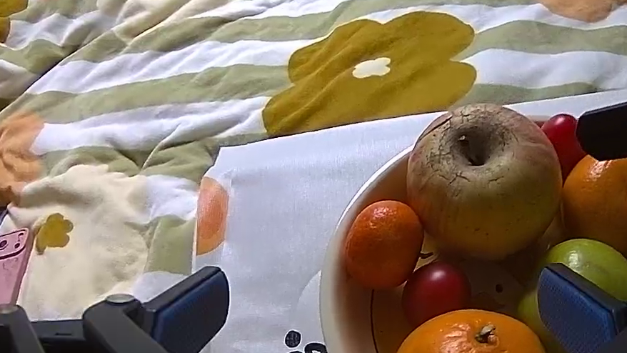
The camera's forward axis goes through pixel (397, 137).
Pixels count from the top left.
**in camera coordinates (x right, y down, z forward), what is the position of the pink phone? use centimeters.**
[-43.7, 13.9, 48.6]

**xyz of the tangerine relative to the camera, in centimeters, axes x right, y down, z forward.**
[0.0, 3.7, 22.2]

